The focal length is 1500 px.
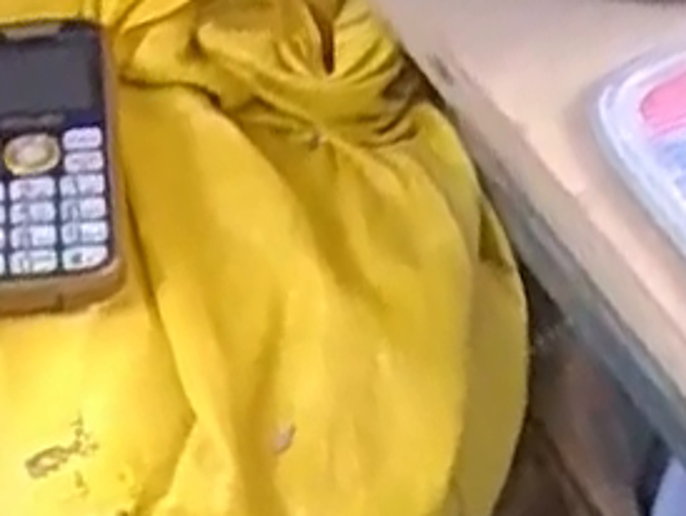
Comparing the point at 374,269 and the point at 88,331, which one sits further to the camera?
the point at 374,269

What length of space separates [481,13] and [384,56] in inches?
2.47

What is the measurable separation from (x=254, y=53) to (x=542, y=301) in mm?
147

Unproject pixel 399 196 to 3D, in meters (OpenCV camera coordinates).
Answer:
(0.021, -0.024, 0.582)

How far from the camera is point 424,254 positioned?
0.55 m

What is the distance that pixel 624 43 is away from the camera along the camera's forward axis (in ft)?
1.64

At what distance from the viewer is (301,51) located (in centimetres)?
59.9

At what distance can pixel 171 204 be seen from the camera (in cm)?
53.5

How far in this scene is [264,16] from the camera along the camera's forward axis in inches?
23.48

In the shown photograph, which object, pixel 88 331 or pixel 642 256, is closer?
pixel 642 256

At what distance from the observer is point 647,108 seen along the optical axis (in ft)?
1.54

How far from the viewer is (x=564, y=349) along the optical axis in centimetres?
58.5

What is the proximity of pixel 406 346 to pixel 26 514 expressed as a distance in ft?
0.46

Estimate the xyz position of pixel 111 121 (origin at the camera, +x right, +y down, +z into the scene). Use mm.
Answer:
(-82, -49, 531)

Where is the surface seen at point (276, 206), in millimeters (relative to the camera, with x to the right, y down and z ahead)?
(-24, -19, 548)

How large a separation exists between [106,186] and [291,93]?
9.3cm

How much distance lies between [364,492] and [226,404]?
0.170 feet

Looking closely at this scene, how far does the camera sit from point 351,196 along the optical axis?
0.58m

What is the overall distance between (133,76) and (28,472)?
172 millimetres

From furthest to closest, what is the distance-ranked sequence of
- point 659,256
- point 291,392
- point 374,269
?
point 374,269, point 291,392, point 659,256

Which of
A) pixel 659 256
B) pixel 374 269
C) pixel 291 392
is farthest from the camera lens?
pixel 374 269

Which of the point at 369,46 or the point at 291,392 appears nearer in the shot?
the point at 291,392

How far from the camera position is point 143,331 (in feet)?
1.62
